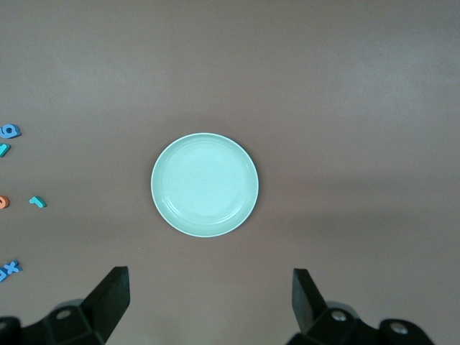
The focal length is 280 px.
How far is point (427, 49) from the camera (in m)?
0.49
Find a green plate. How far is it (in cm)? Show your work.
Position in the image: (205, 184)
Edges: (151, 185), (258, 185)
Size in pixels = 258 − 151 = 107 px
Real size ≈ 19.8 cm
Depth = focal length × real size ÷ size in pixels = 280 × 19.8 ÷ 107 = 51.8 cm
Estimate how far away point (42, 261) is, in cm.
57.2
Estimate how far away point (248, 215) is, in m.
0.53
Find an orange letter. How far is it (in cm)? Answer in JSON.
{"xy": [3, 203], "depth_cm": 53.9}
